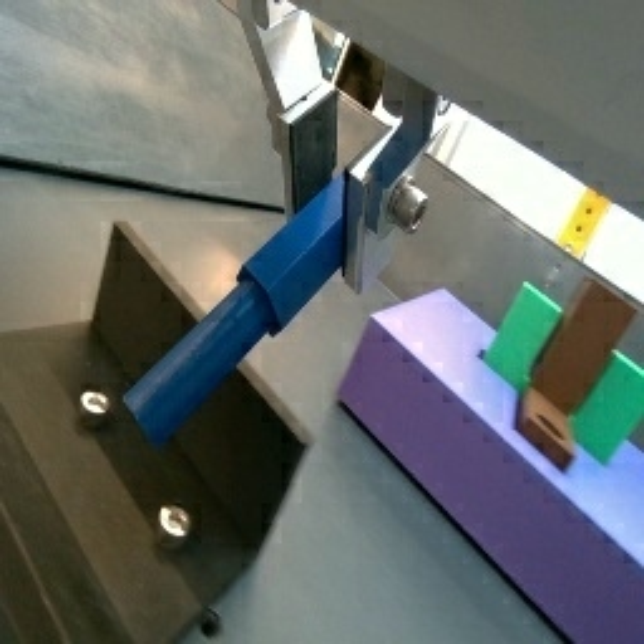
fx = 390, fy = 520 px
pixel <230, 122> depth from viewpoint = 48.0 centimeters
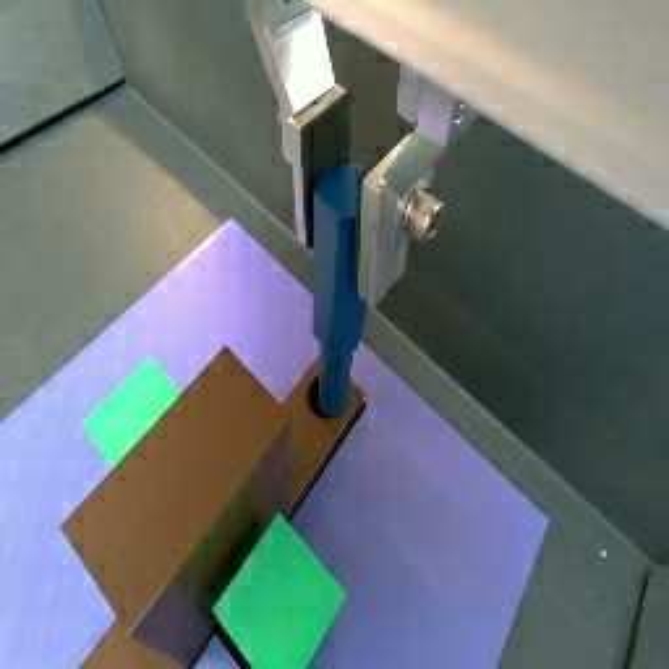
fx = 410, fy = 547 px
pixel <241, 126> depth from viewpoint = 34.0 centimeters
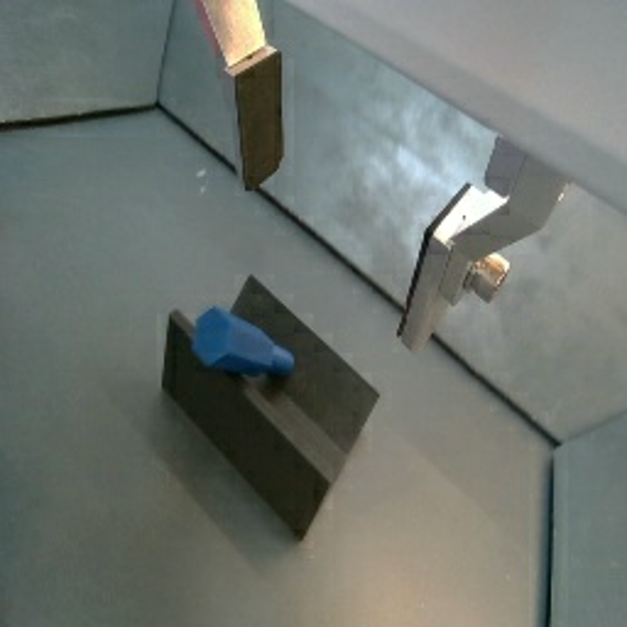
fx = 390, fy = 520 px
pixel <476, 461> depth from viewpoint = 31.7 centimeters
